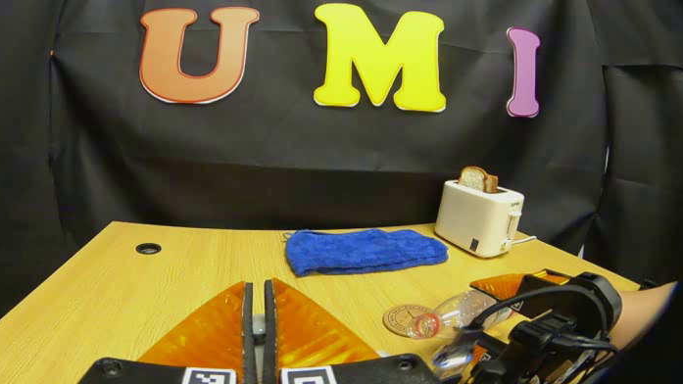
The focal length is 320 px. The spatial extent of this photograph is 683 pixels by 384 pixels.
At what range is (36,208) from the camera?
1.669 ft

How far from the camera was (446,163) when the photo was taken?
2.598ft

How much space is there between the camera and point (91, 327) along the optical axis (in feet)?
0.902

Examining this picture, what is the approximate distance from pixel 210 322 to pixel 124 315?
1.156ft

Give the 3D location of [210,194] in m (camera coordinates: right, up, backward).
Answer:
(-0.308, -0.011, -0.694)

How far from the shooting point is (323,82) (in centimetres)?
69.4

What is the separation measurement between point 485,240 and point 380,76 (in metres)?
0.492

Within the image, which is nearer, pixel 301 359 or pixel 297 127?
pixel 301 359

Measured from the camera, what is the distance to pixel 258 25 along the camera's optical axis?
642 mm

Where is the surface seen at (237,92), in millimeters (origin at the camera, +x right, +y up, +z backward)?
(-232, 260, -655)

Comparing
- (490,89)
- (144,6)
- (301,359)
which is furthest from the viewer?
(490,89)

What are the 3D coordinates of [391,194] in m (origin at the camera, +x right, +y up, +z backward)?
(0.128, -0.009, -0.788)

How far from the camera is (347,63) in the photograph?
69.0 centimetres

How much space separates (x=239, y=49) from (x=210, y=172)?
1.138 ft

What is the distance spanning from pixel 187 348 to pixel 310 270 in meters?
0.480

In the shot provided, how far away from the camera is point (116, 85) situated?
1.858 ft

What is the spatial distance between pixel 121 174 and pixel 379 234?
2.113ft

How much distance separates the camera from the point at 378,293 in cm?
52.2

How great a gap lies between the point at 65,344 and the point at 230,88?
26.06 inches

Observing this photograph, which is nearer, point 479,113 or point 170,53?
point 170,53

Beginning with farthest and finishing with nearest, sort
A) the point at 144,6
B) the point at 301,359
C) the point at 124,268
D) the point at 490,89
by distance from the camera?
1. the point at 490,89
2. the point at 144,6
3. the point at 124,268
4. the point at 301,359

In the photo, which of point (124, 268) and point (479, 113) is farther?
point (479, 113)

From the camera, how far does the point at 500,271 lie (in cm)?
59.9
